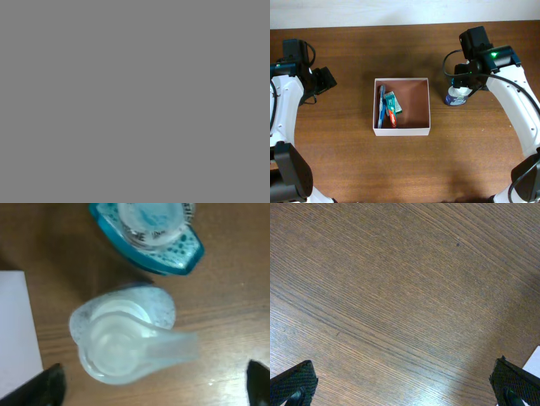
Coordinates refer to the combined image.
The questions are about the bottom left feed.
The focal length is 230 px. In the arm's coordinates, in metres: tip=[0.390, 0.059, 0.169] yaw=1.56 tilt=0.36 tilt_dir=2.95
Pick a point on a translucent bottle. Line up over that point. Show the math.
Translucent bottle: pixel (125, 339)
Going straight down, the gripper lands at: (145, 365)
Gap right in the image ~ -0.009 m
Gap up in the image ~ 0.011 m
Image right, in the arm's axes = (cos(yaw), sin(yaw)) = (cos(1.56), sin(1.56)) = (0.011, 1.000)
Image up, in the arm's axes = (-sin(yaw), cos(yaw)) = (-1.000, 0.011)
Move = gap right * image right + gap up * image up = -0.009 * (0.011, 1.000) + 0.011 * (-1.000, 0.011) = (-0.011, -0.009) m
Target = tip + move = (0.390, 0.059) + (-0.011, -0.009) = (0.379, 0.050) m
Distance to move = sqrt((-0.011)**2 + (-0.009)**2) = 0.014 m
Lined up before the move (within 0.02 m)? 0.014 < 0.02, so yes
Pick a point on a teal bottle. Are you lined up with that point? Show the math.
Teal bottle: pixel (151, 219)
Going straight down, the gripper lands at: (145, 365)
Gap right in the image ~ 0.002 m
Gap up in the image ~ 0.064 m
Image right, in the arm's axes = (cos(yaw), sin(yaw)) = (cos(1.56), sin(1.56)) = (0.011, 1.000)
Image up, in the arm's axes = (-sin(yaw), cos(yaw)) = (-1.000, 0.011)
Move = gap right * image right + gap up * image up = 0.002 * (0.011, 1.000) + 0.064 * (-1.000, 0.011) = (-0.064, 0.003) m
Target = tip + move = (0.390, 0.059) + (-0.064, 0.003) = (0.326, 0.062) m
Distance to move = sqrt((-0.064)**2 + 0.003**2) = 0.064 m
Lined up (within 0.02 m)? 0.064 >= 0.02, so no
